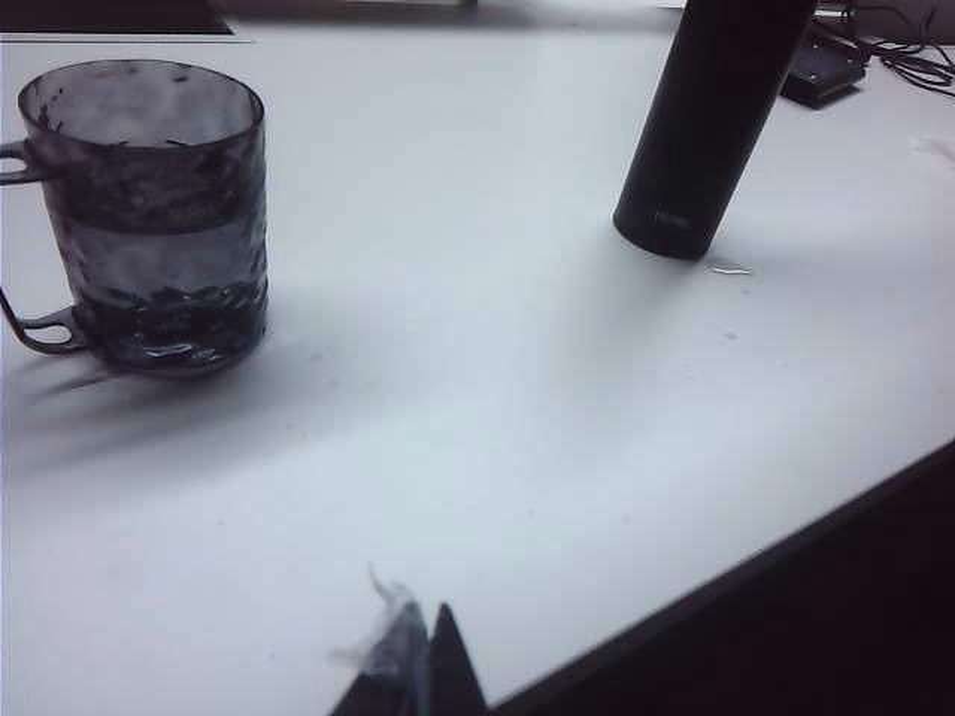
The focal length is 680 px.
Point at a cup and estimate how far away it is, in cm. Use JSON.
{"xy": [143, 149], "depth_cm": 20.6}
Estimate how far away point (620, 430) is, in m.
0.295
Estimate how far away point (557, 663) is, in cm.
21.1
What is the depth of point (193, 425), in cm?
25.4
